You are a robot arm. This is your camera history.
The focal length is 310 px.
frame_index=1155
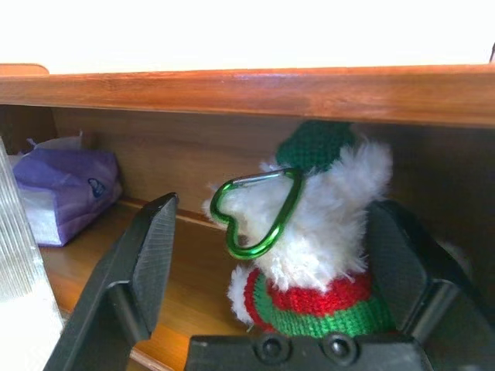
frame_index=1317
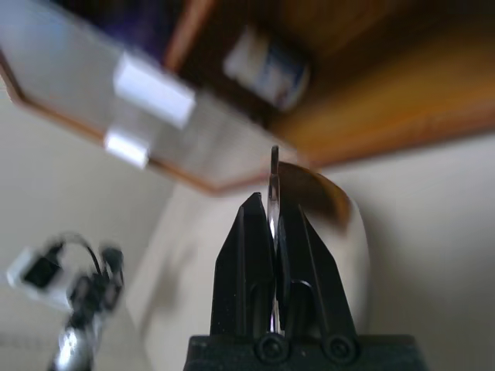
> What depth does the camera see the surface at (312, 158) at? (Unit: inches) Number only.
11.2
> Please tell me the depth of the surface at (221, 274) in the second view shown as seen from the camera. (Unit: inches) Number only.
2.9
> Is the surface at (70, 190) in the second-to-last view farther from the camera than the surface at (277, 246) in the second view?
yes
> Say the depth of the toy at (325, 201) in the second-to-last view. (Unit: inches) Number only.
4.3
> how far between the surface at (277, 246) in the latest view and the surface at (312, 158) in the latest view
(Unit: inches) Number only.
8.5
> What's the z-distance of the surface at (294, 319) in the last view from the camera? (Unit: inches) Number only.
2.7
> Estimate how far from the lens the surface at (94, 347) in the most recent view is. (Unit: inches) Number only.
16.2
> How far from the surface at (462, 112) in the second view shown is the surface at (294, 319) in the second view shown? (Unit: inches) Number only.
6.1
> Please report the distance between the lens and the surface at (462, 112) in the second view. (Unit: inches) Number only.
6.3
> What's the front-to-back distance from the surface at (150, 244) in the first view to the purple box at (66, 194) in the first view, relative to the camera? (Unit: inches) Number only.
9.8
